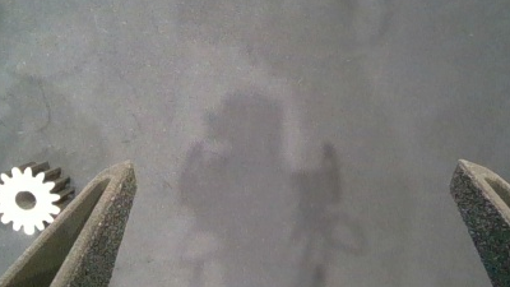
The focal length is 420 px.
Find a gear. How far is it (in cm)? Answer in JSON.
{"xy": [33, 190], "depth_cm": 30.3}
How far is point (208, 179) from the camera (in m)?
0.34
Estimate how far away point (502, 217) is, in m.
0.10
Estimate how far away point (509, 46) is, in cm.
32.7
